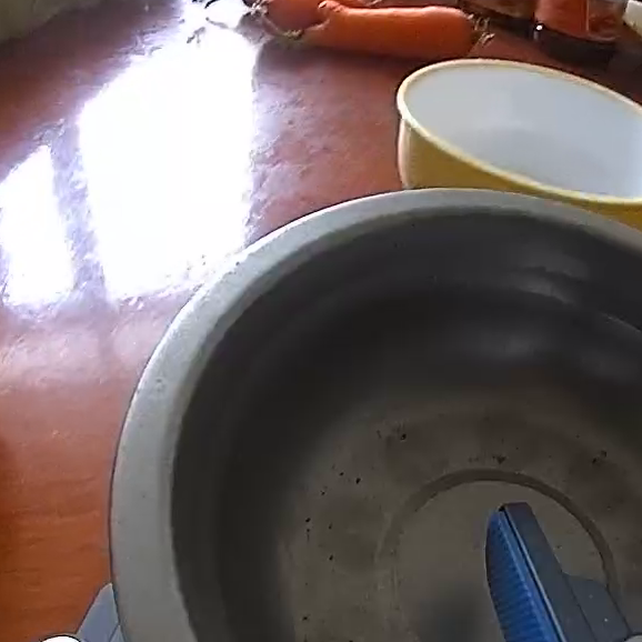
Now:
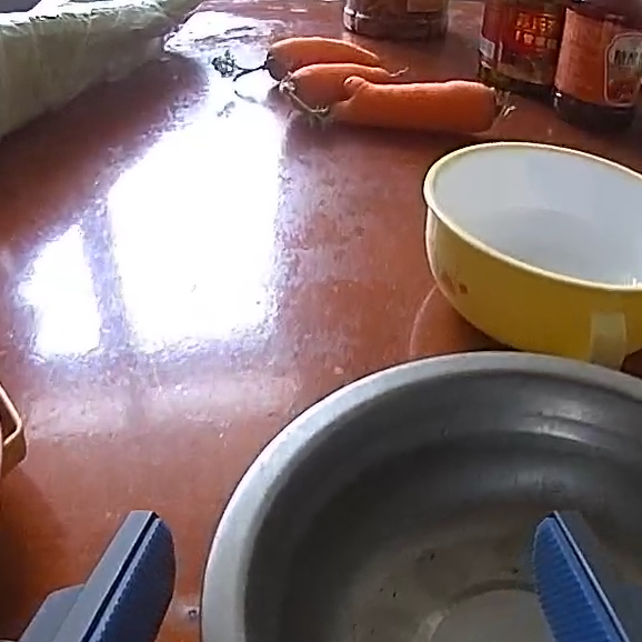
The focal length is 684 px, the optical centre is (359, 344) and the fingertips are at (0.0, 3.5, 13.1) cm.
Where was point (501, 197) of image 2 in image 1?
[477, 113]
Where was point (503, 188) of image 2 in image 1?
[480, 104]
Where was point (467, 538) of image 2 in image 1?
[445, 414]
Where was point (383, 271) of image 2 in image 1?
[351, 188]
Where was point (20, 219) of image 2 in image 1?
out of view
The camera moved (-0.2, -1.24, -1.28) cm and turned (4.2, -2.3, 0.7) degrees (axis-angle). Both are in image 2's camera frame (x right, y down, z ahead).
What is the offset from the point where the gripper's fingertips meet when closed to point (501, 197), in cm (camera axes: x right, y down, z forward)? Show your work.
In image 1: (477, 113)
Lens distortion: too large to triangulate
Depth: about 28.8 cm
Right of the camera: about 6.2 cm
Down from the camera: about -6.4 cm
Offset = (right, down, depth) - fingertips = (6.2, -6.4, 28.8) - (0.0, 3.5, 13.1) = (6.2, -9.9, 15.7) cm
Is that point where the fingertips would close? no
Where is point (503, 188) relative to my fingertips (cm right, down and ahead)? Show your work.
In image 1: (480, 104)
Lens distortion: too large to triangulate
Depth: about 28.8 cm
Right of the camera: about 6.3 cm
Down from the camera: about -6.8 cm
Offset = (right, down, depth) - fingertips = (6.3, -6.8, 28.8) - (0.0, 3.5, 13.1) = (6.3, -10.3, 15.7) cm
Is that point where the fingertips would close? no
